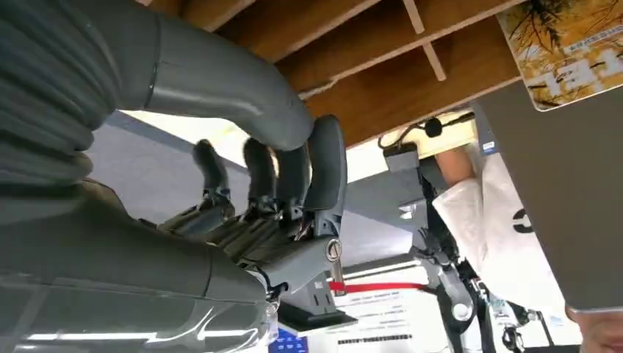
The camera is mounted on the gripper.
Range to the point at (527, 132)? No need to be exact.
277 millimeters.
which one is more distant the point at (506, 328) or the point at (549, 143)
The point at (506, 328).
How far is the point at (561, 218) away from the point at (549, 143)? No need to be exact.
67 millimeters.
